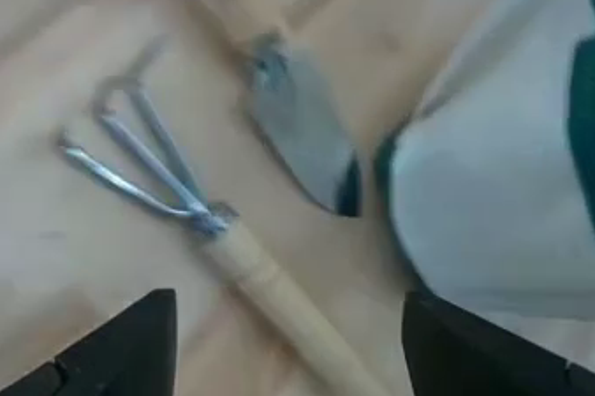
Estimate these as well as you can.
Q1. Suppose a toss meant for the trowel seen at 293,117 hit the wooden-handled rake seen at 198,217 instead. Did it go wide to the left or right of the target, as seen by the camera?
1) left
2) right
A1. 1

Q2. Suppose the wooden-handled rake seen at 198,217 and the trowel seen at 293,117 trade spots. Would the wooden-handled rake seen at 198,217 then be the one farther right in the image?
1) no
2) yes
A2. 2

